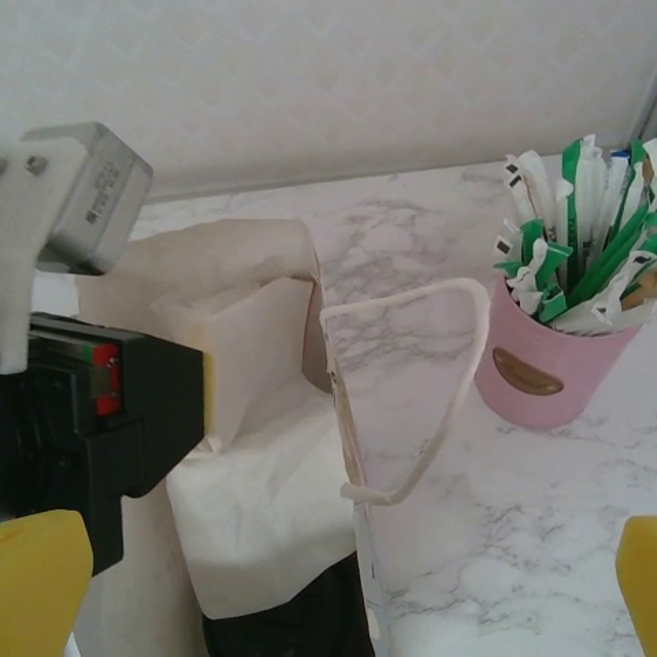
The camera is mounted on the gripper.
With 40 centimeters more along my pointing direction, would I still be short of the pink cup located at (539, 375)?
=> No.
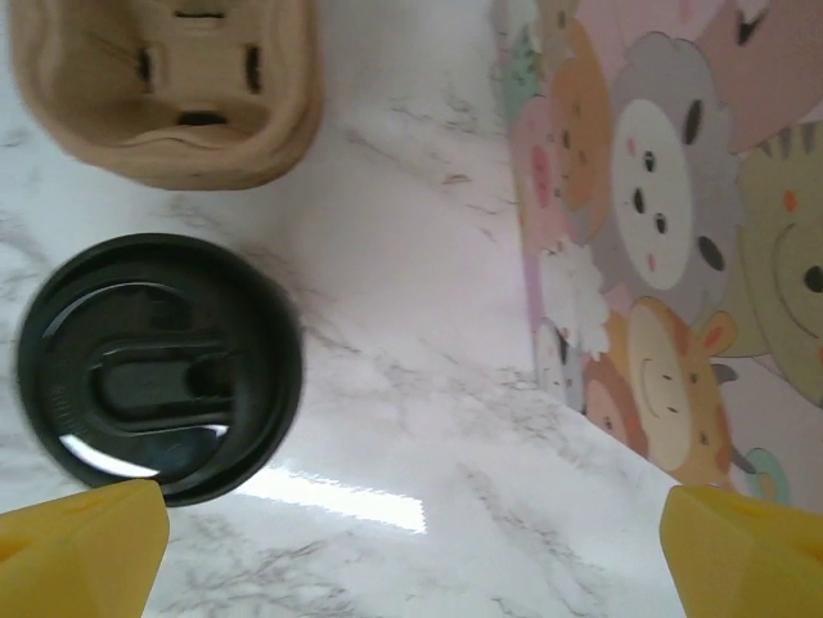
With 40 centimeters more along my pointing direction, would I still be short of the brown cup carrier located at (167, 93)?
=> No.
